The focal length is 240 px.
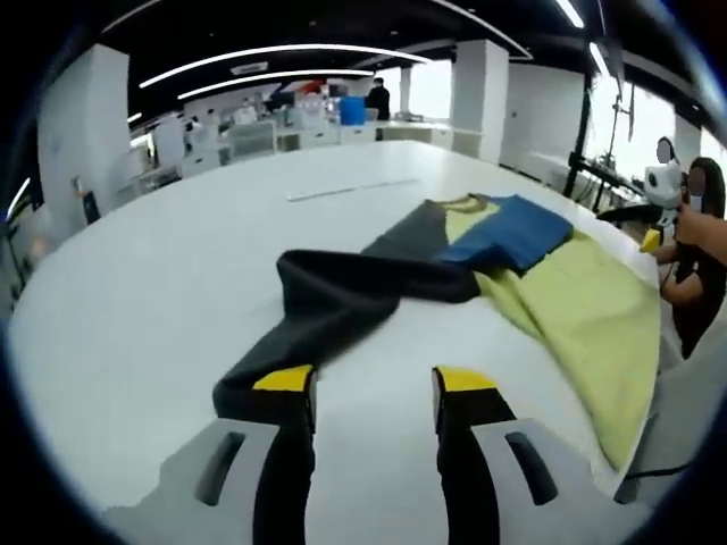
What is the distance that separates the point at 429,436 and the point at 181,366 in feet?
0.67

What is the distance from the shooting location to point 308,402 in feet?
0.26

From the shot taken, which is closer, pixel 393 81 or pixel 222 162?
pixel 222 162

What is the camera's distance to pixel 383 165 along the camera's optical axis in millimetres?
610

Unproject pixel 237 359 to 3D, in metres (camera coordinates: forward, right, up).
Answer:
(0.161, -0.108, -0.072)

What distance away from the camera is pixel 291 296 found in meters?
0.19

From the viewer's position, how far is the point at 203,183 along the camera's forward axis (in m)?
0.58

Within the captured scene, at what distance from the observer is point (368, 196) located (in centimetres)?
41.1

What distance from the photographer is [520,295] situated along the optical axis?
0.20 meters

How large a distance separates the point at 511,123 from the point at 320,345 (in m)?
5.26

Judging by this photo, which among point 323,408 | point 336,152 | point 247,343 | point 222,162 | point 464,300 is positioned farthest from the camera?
point 222,162

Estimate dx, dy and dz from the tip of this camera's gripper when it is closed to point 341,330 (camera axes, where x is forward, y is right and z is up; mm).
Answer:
(52, -22, 4)

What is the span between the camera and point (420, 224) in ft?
1.06

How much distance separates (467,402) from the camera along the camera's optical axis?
75 millimetres

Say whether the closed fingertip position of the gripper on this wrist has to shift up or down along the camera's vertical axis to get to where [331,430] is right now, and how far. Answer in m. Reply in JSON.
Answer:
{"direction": "down", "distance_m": 0.049}

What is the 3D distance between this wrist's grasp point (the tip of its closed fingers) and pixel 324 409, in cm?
5.1

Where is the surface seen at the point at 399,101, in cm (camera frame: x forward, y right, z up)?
(505.7, 65.8, 425.6)

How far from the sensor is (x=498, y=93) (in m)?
2.93

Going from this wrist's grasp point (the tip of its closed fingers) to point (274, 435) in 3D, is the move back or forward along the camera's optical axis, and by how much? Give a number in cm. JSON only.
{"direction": "back", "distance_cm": 6.8}

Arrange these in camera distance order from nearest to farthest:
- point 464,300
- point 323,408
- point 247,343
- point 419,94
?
point 323,408 → point 247,343 → point 464,300 → point 419,94

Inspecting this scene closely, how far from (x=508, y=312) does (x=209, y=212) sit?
50.7 cm

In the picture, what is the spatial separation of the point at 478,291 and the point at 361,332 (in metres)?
0.12

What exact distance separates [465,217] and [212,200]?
51.7cm

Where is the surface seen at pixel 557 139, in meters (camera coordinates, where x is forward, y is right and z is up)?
(2.904, 3.299, 2.326)

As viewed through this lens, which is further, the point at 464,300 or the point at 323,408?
the point at 464,300

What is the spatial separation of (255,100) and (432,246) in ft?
22.09

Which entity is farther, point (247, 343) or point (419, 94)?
point (419, 94)
